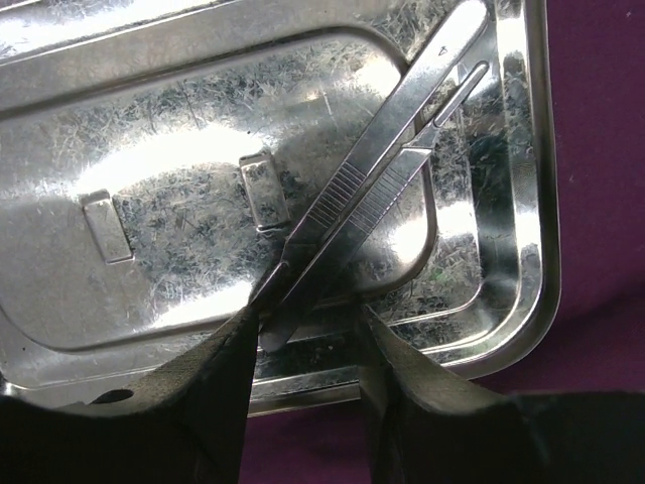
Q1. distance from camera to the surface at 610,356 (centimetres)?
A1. 15.0

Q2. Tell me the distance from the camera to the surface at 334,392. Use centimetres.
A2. 15.3

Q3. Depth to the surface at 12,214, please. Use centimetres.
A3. 14.0

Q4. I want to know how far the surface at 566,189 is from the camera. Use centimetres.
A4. 13.4

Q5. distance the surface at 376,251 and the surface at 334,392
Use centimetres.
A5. 5.9

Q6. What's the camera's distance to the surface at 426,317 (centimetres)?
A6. 14.7

